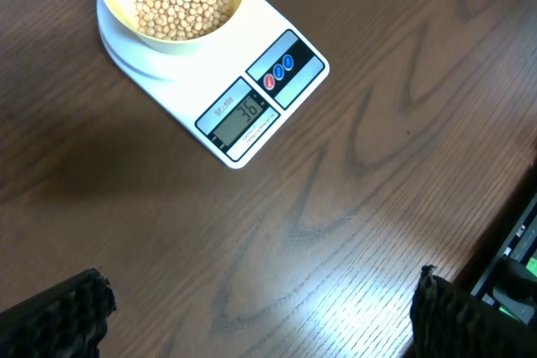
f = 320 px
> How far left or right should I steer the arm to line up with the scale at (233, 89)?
Left by 3.1 cm
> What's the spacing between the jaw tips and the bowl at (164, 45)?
~23.5 cm
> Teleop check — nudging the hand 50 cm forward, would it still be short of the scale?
No
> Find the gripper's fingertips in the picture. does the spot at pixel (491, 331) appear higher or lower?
Lower
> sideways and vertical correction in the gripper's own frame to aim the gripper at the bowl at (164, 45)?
Left by 8.2 cm, then up by 5.5 cm
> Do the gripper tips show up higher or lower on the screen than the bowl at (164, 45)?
Lower
